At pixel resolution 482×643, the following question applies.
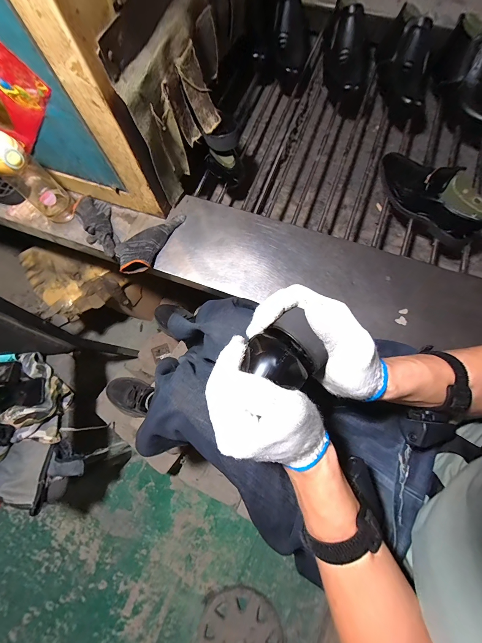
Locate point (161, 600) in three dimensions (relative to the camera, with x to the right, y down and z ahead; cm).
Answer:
(-29.6, 103.7, 97.6)

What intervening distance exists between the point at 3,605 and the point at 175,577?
66.7cm

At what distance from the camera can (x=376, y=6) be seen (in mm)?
902

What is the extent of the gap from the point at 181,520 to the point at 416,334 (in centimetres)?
111.2

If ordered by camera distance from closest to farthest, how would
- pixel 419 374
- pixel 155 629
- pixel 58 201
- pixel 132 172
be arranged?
pixel 419 374 < pixel 132 172 < pixel 58 201 < pixel 155 629

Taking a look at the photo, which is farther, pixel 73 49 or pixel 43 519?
pixel 43 519

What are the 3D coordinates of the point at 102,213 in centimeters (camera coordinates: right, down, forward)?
(-32.5, -25.3, 61.6)

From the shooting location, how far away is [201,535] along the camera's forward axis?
1.04 m

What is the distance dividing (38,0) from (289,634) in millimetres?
1643

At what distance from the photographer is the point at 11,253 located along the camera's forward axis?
144.6cm

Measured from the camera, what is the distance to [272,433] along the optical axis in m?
0.22

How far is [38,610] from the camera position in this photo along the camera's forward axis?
0.98 metres

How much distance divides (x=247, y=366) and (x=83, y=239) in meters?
0.59

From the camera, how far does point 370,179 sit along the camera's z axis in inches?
30.71

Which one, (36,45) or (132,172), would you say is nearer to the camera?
(36,45)

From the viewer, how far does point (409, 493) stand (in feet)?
1.15

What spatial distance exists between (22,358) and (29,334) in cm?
12.8

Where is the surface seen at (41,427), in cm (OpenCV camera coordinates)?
(-56.1, 29.9, 73.8)

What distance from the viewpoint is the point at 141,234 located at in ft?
1.94

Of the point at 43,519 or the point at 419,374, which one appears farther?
the point at 43,519

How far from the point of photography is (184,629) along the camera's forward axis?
37.49 inches

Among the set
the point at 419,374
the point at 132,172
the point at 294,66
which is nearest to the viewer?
the point at 419,374

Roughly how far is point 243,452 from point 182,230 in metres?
0.53
